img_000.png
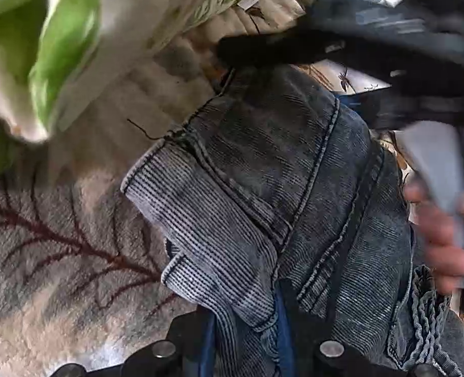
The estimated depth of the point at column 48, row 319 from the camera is 103 millimetres.
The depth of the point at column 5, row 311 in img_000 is 93 millimetres.
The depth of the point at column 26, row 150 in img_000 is 125 millimetres.
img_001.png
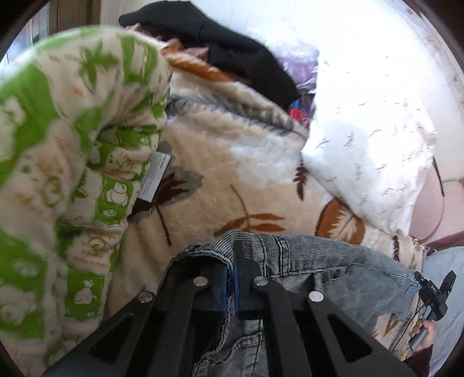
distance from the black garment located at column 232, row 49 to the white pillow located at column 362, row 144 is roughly 256 millimetres
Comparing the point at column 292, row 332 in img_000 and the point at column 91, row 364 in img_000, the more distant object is the point at column 91, row 364 in img_000.
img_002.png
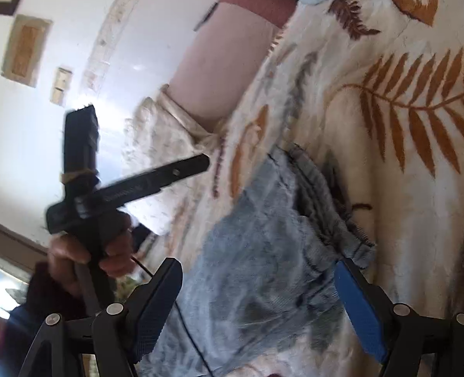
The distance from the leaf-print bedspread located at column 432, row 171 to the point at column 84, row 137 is 262 millimetres.
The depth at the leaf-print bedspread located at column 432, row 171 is 102 millimetres.
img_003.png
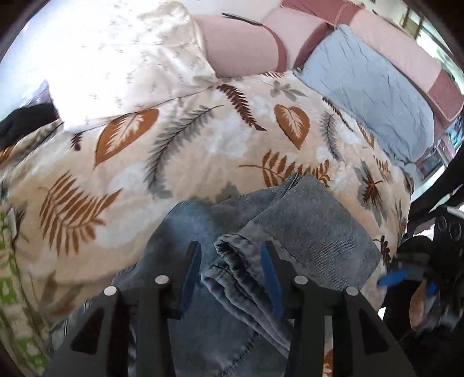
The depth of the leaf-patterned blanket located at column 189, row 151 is 275 millimetres.
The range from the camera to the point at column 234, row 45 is 405 millimetres.
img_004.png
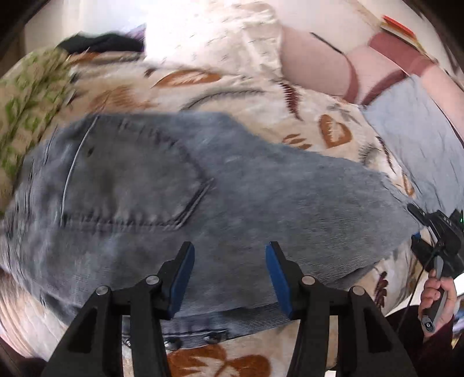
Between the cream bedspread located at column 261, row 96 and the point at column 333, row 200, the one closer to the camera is the point at column 333, row 200.
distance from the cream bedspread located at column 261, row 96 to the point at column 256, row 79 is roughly 96 millimetres
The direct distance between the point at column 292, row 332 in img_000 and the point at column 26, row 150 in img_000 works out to 138 millimetres.
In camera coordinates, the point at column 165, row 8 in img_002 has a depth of 678 millimetres.
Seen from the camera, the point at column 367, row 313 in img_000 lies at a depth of 136 millimetres.
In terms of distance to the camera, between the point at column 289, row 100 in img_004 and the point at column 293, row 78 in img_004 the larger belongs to the point at column 293, row 78 in img_004.
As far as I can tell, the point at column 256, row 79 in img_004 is 394 millimetres from the camera.
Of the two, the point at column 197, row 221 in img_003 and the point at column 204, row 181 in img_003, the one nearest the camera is the point at column 197, row 221 in img_003.
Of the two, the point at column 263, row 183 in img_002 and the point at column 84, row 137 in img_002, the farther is the point at column 263, row 183 in img_002.
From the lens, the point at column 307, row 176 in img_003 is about 260 millimetres away.
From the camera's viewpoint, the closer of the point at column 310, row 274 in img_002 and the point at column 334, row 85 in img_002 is the point at column 310, row 274 in img_002.
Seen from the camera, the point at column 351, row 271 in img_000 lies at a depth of 138 millimetres.
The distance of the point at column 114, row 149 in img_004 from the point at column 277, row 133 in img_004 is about 253 millimetres.
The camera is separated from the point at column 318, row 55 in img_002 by 282 millimetres.
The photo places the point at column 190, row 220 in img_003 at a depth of 179 millimetres.
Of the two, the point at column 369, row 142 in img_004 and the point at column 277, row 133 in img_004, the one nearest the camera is the point at column 277, row 133 in img_004.
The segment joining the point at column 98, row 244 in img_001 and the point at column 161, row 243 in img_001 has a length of 72 millimetres.
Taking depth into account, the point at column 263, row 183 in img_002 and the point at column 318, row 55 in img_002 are 209 millimetres apart.
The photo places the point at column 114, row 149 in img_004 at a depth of 138 millimetres.
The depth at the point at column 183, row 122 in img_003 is 309 millimetres.
